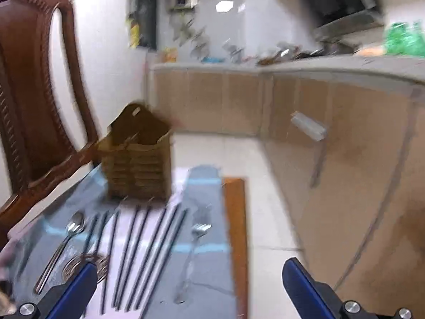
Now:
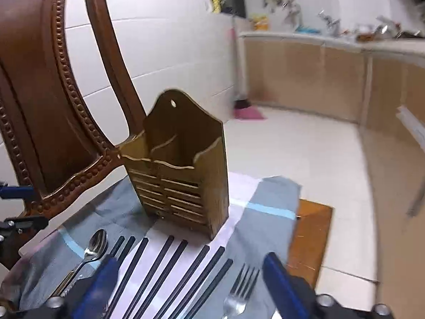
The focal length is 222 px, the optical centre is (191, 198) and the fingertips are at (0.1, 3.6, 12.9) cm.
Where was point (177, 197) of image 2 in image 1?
[141, 174]
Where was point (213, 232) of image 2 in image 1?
[166, 199]
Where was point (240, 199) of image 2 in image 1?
[180, 179]
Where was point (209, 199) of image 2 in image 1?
[165, 173]
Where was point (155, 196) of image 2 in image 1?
[122, 179]
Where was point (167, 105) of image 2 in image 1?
[129, 114]
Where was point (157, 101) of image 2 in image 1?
[122, 111]
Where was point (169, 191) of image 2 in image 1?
[135, 170]
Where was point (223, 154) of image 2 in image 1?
[169, 146]
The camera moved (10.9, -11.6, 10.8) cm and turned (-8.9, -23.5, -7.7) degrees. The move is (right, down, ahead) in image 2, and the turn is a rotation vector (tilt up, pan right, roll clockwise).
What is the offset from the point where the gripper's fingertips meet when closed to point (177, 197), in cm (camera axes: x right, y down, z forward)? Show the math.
In image 1: (141, 174)
Lens distortion: small
Corrected for the turn = (141, 174) rotated by (8.9, 23.5, 7.7) degrees = (239, 138)
Parallax in x = 239 - 177 = 62 px
Pixels from centre = 239 - 191 = 48 px
Depth = (focal length * move right - pixels from centre * move ahead) / parallax = (222 * 10.9 - 48 * 10.8) / 62 = (2419.8 - 518.4) / 62 = 1901.4 / 62 = 30.7 cm
Right of the camera = (x - centre x) * depth / focal length = (177 - 191) * 30.7 / 222 = -1.9 cm
Down from the camera = (y - centre y) * depth / focal length = (197 - 198) * 30.7 / 222 = -0.1 cm
Offset = (right, down, depth) - fingertips = (-1.9, -0.1, 30.7) - (0.1, 3.6, 12.9) = (-2.0, -3.7, 17.8) cm
Between the fingers? no
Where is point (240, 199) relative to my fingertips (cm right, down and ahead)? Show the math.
In image 1: (180, 179)
Lens distortion: small
Corrected for the turn = (180, 179) rotated by (8.9, 23.5, 7.7) degrees = (281, 146)
Parallax in y = 146 - 199 = -53 px
Pixels from centre = 146 - 198 = -52 px
Depth = (focal length * move down - pixels from centre * move ahead) / parallax = (222 * (-11.6) - (-52) * 10.8) / (-53) = (-2575.2 - (-561.6)) / (-53) = -2013.6 / (-53) = 38.0 cm
Right of the camera = (x - centre x) * depth / focal length = (240 - 191) * 38.0 / 222 = 8.4 cm
Down from the camera = (y - centre y) * depth / focal length = (199 - 198) * 38.0 / 222 = 0.2 cm
Offset = (right, down, depth) - fingertips = (8.4, 0.2, 38.0) - (0.1, 3.6, 12.9) = (8.3, -3.4, 25.1) cm
Between the fingers? no
